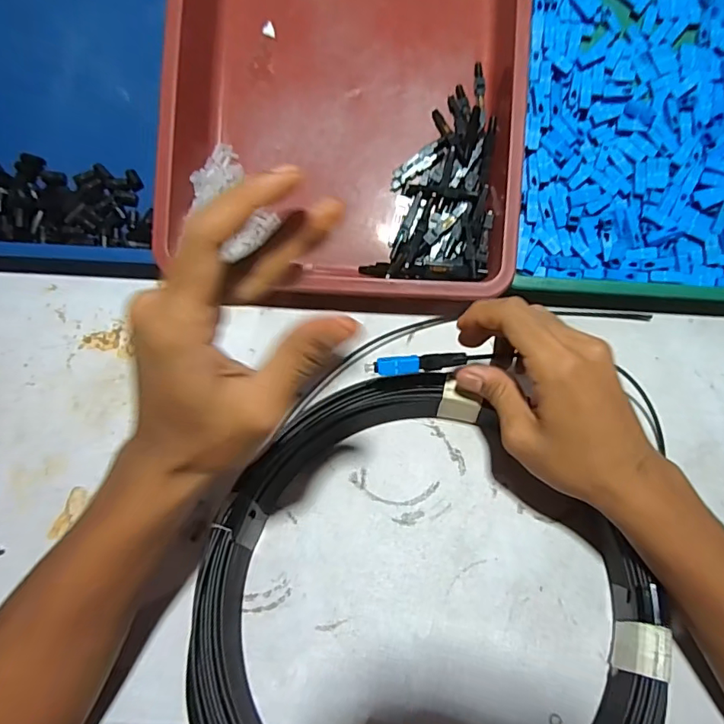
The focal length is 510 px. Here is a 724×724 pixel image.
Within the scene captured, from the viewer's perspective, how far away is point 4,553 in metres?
0.341

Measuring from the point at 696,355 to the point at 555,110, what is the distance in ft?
0.738

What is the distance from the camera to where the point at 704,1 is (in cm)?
39.0

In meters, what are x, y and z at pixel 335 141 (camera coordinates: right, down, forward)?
(-0.019, -0.184, 0.427)

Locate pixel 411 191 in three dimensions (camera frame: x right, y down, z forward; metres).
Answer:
(0.044, -0.141, 0.416)

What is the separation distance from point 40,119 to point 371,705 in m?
0.505

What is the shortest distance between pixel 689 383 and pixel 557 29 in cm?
30.1

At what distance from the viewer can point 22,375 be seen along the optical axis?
39.6 cm

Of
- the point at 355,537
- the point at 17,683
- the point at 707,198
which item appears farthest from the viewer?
the point at 707,198

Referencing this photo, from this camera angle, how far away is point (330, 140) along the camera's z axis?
16.82 inches

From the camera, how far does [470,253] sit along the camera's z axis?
0.392 m

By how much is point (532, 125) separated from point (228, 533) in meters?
0.366

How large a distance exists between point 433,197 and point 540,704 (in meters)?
0.357

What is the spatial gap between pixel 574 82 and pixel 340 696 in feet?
1.529

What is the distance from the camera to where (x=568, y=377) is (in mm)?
249

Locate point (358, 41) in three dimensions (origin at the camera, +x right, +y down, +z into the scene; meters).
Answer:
(0.000, -0.271, 0.431)

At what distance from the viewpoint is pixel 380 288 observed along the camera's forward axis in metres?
0.371

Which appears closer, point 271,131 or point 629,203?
point 629,203

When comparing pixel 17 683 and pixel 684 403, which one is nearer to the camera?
pixel 17 683

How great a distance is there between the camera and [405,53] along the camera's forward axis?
1.396 feet

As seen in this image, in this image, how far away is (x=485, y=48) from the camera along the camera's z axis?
0.412 meters

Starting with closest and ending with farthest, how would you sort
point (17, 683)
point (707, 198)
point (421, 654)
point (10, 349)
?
point (17, 683), point (421, 654), point (707, 198), point (10, 349)

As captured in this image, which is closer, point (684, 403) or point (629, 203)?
point (684, 403)
